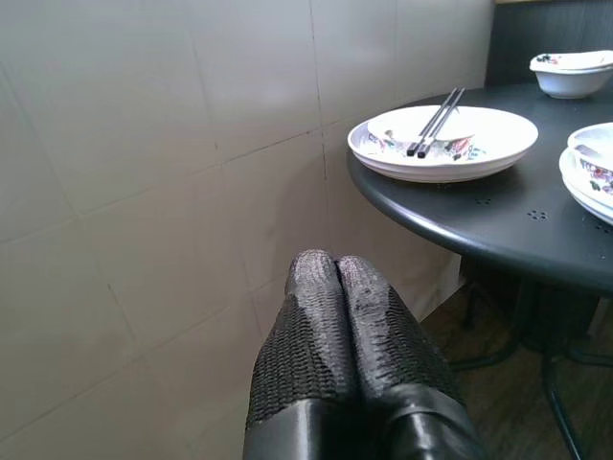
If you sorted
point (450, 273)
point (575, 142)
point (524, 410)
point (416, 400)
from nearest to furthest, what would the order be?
point (416, 400) → point (575, 142) → point (524, 410) → point (450, 273)

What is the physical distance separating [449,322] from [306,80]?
0.814 m

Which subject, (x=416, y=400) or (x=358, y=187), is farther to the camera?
(x=358, y=187)

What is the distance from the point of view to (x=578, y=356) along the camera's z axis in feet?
2.745

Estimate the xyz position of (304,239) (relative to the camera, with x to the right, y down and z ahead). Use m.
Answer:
(-0.010, 0.016, 0.713)

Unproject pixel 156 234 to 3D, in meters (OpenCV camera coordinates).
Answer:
(-0.203, 0.005, 0.519)

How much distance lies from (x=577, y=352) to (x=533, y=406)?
0.164m

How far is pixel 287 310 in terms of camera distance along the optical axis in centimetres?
7.2

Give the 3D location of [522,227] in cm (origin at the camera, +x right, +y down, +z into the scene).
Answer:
(18.9, -0.2, 34.5)

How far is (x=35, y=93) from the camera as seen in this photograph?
38.2cm

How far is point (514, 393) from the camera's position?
0.922m

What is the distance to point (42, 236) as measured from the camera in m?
0.431

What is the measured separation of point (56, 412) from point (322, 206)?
19.69 inches

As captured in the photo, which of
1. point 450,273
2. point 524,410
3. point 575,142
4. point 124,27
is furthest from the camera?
point 450,273

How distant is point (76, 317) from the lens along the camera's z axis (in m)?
0.489

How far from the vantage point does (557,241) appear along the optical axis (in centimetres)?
32.0

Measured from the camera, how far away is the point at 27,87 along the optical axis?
37.5 cm

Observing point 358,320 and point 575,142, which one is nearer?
point 358,320

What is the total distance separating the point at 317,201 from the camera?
700 mm

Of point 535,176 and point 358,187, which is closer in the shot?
point 535,176

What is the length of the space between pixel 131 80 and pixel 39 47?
0.086m

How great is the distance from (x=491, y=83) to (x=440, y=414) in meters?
1.032

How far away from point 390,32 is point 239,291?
0.516m
